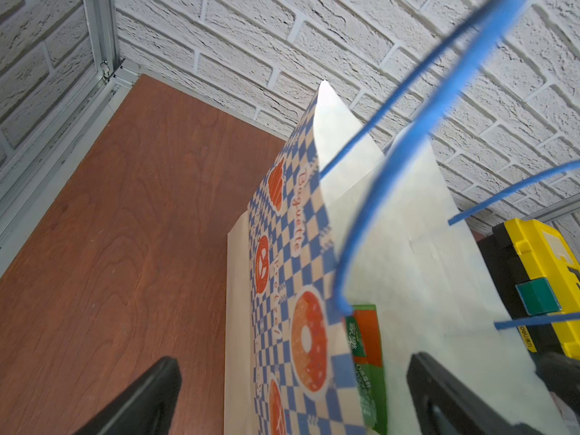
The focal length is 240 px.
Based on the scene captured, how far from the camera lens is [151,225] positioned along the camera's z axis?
13.78 inches

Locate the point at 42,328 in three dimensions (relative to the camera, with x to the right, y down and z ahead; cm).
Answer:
(-25.8, 10.8, 25.7)

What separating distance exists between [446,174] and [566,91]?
0.251 meters

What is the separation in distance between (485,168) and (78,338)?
0.860m

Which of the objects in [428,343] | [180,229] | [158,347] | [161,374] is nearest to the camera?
[161,374]

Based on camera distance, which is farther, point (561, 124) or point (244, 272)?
point (561, 124)

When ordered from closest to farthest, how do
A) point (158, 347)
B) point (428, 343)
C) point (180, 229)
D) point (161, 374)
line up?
point (161, 374), point (428, 343), point (158, 347), point (180, 229)

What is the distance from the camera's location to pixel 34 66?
33.6 centimetres

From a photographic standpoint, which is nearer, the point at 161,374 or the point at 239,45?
the point at 161,374

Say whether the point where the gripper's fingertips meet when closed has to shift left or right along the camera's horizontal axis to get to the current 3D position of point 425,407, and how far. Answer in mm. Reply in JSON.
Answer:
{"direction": "right", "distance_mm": 45}

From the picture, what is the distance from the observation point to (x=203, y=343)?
1.018 ft

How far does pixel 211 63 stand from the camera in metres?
0.486

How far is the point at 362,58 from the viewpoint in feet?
1.502

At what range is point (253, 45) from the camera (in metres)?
0.457

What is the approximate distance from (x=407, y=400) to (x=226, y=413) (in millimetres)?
226

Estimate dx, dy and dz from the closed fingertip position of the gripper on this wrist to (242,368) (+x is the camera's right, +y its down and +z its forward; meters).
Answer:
(-0.052, 0.094, 0.157)

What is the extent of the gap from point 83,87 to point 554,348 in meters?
0.983

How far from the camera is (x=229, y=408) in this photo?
0.895 ft

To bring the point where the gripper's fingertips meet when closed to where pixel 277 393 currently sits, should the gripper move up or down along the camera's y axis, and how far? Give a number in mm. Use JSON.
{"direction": "down", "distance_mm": 63}

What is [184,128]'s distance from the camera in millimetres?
455

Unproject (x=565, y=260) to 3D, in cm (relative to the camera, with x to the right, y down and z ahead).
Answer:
(62.2, 9.1, 52.9)

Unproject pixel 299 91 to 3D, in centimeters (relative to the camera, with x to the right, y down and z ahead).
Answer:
(2.1, -24.6, 51.5)

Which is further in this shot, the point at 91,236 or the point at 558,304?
the point at 558,304

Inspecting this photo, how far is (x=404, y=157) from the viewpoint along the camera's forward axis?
0.059 m

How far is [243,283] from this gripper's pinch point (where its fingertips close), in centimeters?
20.7

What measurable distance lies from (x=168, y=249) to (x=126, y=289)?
6.6cm

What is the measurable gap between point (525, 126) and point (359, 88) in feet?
1.255
